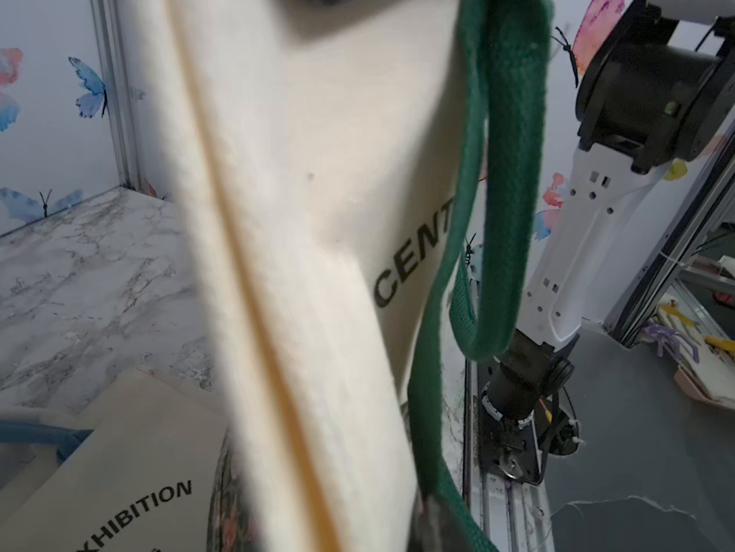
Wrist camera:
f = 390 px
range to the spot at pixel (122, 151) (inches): 31
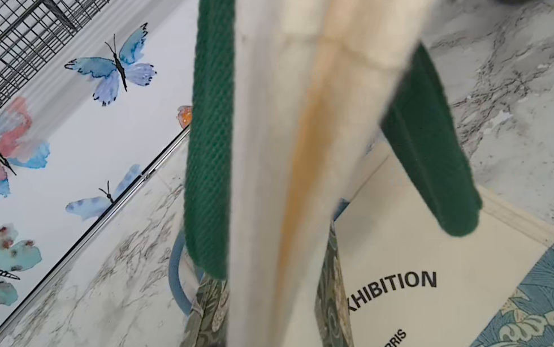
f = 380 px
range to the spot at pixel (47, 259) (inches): 25
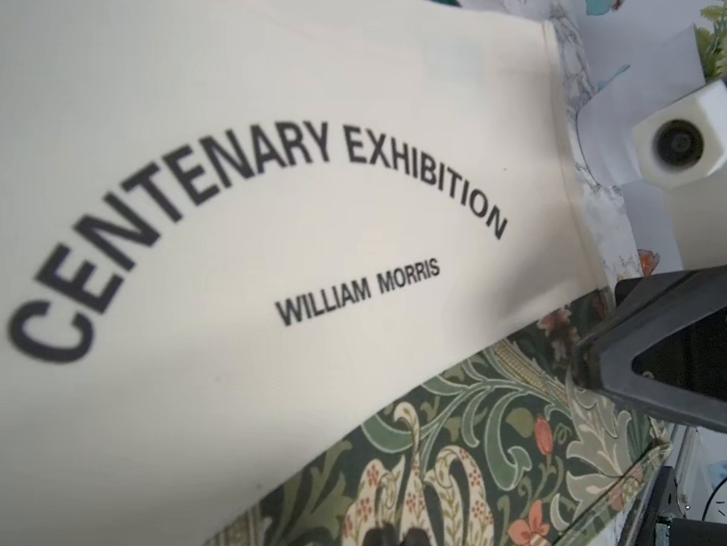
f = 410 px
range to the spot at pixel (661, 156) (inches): 7
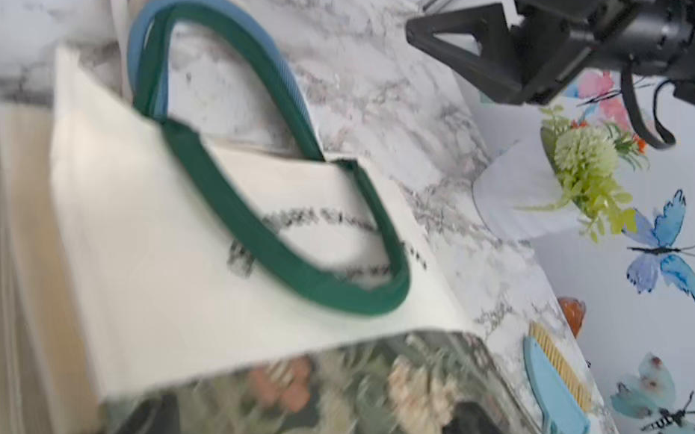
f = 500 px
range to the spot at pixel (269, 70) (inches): 16
